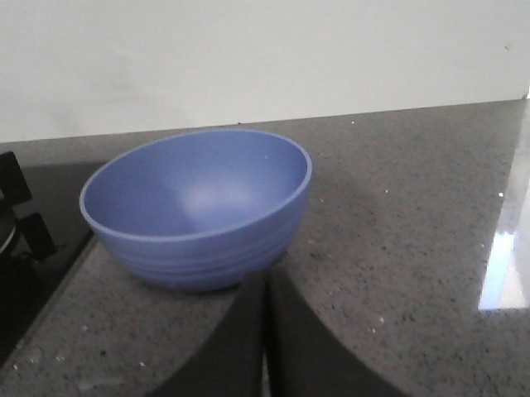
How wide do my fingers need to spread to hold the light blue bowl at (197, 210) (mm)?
Approximately 120 mm
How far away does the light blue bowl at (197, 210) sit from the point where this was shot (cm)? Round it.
Approximately 32 cm
